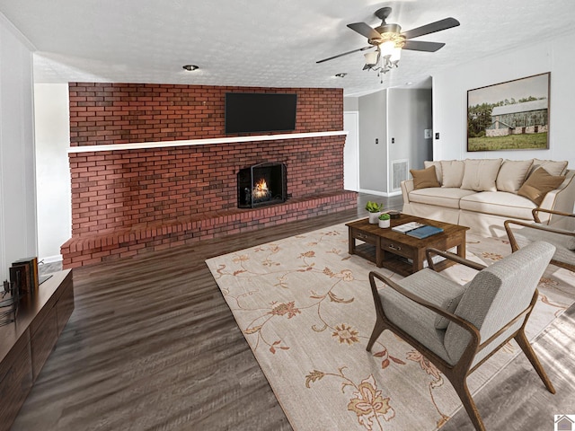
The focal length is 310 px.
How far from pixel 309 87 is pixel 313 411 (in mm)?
5593

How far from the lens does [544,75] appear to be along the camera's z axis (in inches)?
167

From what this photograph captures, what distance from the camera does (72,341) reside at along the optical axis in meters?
2.21

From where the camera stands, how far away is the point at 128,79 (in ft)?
13.8

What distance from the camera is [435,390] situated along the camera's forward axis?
5.30 feet

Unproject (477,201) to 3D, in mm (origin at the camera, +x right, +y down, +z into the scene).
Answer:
(2566, -188, 4121)

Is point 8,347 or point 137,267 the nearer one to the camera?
point 8,347

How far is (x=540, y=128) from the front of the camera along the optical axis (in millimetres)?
4344

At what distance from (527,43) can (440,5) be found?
8.04 ft

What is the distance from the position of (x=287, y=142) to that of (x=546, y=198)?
156 inches

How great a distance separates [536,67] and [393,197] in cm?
345

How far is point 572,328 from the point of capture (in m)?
2.08

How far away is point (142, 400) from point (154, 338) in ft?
2.00

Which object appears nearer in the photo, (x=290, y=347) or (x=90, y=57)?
(x=290, y=347)

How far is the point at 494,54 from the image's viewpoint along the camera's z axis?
456 cm

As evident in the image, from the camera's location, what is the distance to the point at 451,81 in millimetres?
5445

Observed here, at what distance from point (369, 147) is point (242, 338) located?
6.41 metres

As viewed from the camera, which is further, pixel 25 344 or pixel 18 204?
pixel 18 204

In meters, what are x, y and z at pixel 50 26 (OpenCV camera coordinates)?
(-1.97, -1.57, 2.54)

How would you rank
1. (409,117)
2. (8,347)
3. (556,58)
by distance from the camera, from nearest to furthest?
1. (8,347)
2. (556,58)
3. (409,117)

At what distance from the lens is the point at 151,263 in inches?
150

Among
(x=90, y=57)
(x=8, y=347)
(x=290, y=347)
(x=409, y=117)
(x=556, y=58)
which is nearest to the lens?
(x=8, y=347)

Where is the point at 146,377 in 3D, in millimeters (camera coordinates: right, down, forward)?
(-839, 968, 1821)
